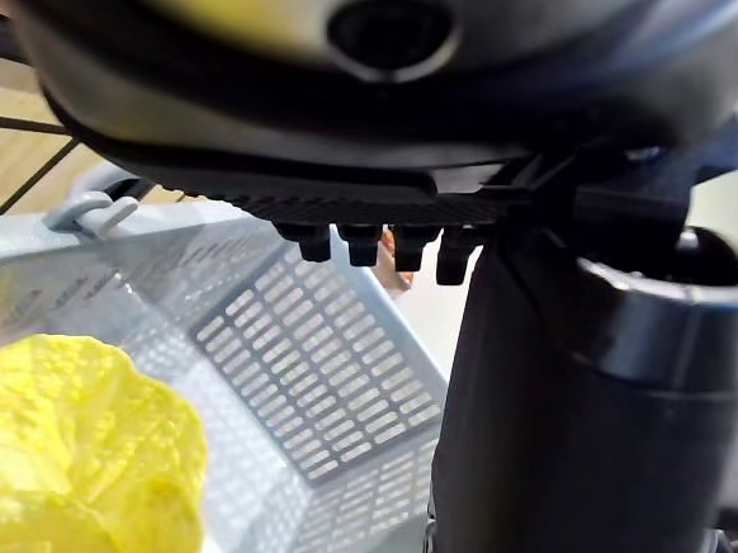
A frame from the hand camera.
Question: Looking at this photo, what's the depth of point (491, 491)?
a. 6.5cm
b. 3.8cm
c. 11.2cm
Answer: a

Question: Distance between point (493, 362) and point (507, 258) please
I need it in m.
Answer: 0.019m

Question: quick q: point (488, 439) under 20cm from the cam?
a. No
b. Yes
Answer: b

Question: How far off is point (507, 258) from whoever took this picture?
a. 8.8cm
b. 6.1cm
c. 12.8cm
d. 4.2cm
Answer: b

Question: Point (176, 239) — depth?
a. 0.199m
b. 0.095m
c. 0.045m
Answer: a

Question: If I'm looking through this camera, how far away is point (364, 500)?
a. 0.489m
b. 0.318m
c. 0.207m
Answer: b

